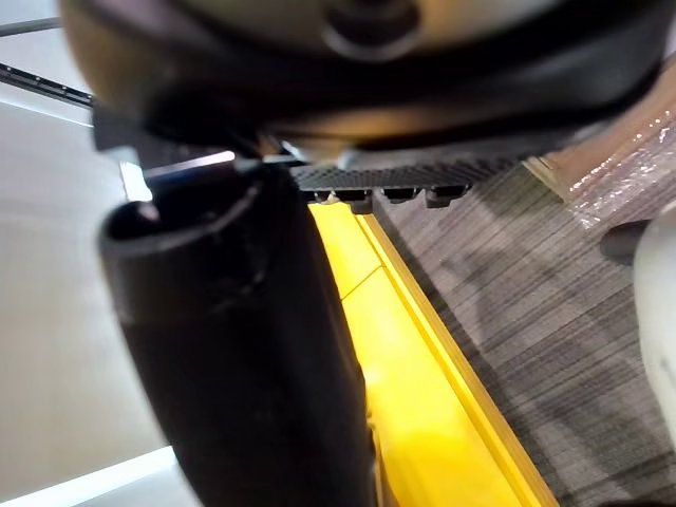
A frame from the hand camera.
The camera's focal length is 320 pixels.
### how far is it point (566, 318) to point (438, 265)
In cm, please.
It comes to 23.9 cm.

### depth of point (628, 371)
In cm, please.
I'd estimate 48.0 cm.

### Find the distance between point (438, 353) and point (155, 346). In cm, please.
Roughly 44.9 cm.

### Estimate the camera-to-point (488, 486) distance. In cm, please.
It's 39.4 cm away.

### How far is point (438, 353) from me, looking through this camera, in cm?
Around 44.1 cm.

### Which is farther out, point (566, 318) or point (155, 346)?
Point (566, 318) sits farther back.

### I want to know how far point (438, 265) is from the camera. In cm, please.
Maybe 67.5 cm.

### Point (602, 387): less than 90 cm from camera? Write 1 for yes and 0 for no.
1

